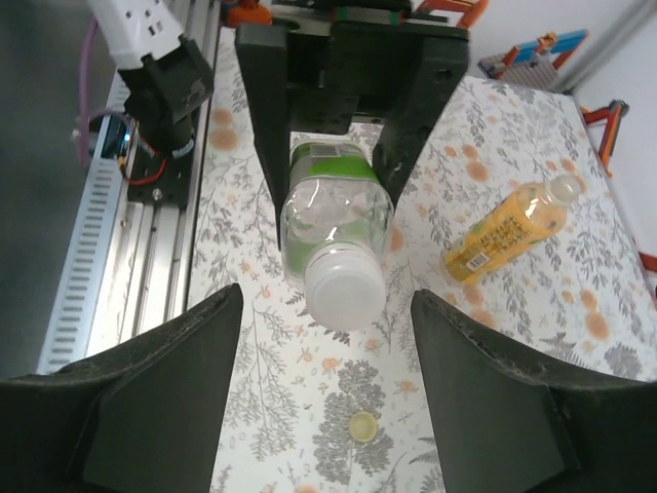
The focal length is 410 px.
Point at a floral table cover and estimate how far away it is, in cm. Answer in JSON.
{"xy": [573, 300], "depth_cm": 60.0}
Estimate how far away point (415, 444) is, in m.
0.453
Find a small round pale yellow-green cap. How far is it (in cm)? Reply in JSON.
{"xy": [363, 425], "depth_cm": 44.8}
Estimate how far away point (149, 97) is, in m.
0.415
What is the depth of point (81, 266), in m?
0.446
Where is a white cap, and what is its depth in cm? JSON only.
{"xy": [343, 279], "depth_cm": 15.6}
